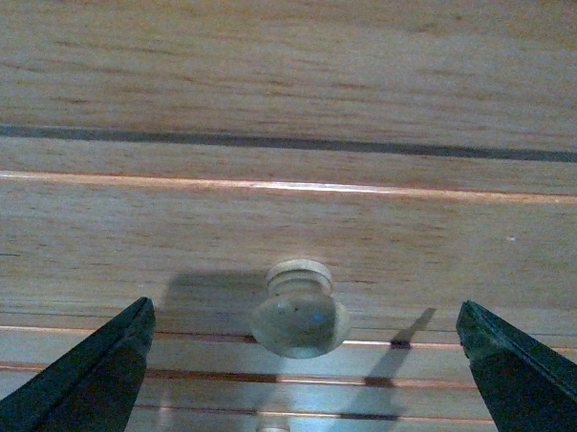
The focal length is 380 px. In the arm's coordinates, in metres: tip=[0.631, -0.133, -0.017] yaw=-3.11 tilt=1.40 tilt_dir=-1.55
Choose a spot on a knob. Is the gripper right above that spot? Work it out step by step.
Knob: pixel (299, 319)
Spot straight below the gripper: (304, 314)
Error right in the picture ~ -0.003 m
Error up in the picture ~ -0.011 m
Picture right, in the arm's axes = (cos(yaw), sin(yaw)) = (cos(-3.11), sin(-3.11)) = (-1.000, -0.032)
Picture up, in the arm's axes = (-sin(yaw), cos(yaw)) = (0.032, -1.000)
Move = error right * picture right + error up * picture up = -0.003 * (-1.000, -0.032) + (-0.011) * (0.032, -1.000) = (0.003, 0.011) m
New position = tip + move = (0.631, -0.133) + (0.003, 0.011) = (0.634, -0.122) m
Length of the move = sqrt(0.003**2 + 0.011**2) = 0.011 m
Lined up (within 0.02 m)? 0.011 < 0.02, so yes
